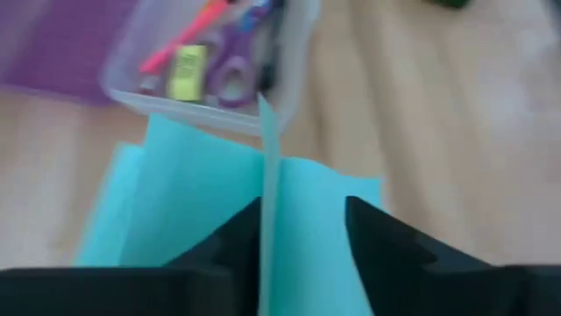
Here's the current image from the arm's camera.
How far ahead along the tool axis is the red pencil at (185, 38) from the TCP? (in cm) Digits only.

16.5

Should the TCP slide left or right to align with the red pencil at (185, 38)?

left

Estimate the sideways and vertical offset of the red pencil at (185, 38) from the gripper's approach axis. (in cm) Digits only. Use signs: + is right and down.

-9.4, -7.1

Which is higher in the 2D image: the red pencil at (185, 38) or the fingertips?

the red pencil at (185, 38)

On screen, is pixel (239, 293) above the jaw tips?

no

